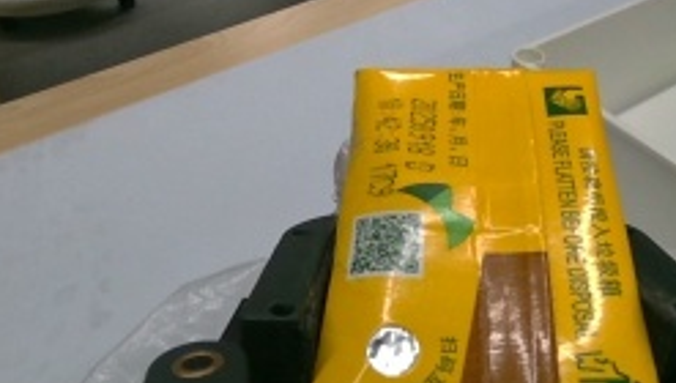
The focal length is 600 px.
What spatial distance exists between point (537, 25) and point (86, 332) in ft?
1.373

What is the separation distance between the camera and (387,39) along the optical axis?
0.511 meters

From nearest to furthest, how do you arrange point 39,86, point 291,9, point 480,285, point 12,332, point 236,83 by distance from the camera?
1. point 480,285
2. point 12,332
3. point 236,83
4. point 291,9
5. point 39,86

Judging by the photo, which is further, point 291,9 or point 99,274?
point 291,9

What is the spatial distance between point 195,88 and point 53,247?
16.8 cm

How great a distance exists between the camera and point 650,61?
1.315 ft

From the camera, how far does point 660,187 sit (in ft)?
0.903

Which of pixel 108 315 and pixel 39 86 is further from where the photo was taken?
pixel 39 86

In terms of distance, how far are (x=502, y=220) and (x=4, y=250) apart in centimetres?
36.8

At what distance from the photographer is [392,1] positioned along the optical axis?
594 mm

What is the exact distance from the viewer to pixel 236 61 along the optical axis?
0.529 metres

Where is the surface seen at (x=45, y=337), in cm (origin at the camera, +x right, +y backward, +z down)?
(-15.1, -31.9, 7.6)

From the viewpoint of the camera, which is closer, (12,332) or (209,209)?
(12,332)

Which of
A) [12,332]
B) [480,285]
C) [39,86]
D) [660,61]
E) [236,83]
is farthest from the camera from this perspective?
[39,86]

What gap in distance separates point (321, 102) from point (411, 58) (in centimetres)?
9.0

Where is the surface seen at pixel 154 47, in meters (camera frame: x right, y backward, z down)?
(-0.490, -1.692, -0.387)

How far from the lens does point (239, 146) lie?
42.0 cm

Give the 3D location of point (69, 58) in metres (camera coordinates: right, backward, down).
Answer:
(-0.709, -1.685, -0.351)

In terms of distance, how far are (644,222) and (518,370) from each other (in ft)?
0.903

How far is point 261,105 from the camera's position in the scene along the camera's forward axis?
0.454 metres

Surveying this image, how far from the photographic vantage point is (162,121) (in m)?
0.449

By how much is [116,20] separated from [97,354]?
170.2 centimetres

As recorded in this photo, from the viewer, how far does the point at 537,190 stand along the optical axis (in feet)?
0.245
